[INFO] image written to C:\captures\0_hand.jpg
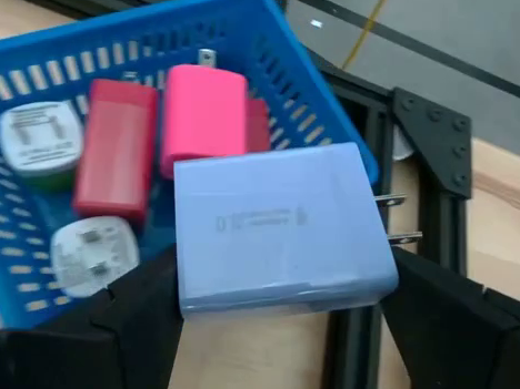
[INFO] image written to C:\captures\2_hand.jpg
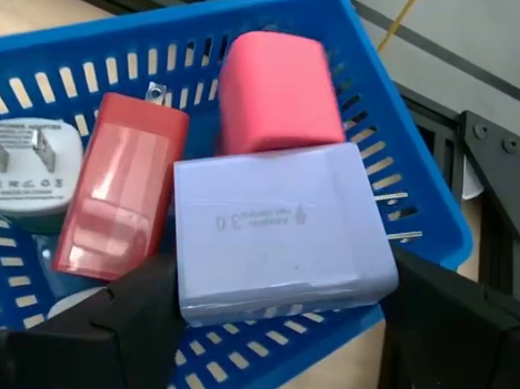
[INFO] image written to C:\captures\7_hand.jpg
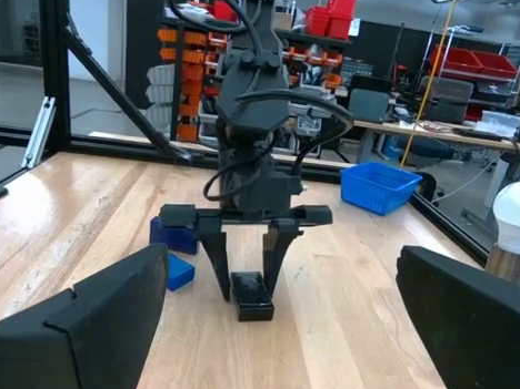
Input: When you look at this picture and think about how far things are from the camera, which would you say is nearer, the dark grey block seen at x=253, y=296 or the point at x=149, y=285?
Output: The point at x=149, y=285 is in front.
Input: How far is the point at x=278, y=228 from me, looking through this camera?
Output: The depth is 0.376 m.
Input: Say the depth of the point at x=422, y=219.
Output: The depth is 0.663 m.
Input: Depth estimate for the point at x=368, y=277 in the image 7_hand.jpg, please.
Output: I'd estimate 0.456 m.
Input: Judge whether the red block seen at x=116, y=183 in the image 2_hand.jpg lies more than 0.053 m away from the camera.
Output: yes
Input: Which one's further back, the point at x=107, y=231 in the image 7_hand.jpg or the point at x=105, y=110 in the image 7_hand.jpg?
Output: The point at x=105, y=110 in the image 7_hand.jpg, I'd say.
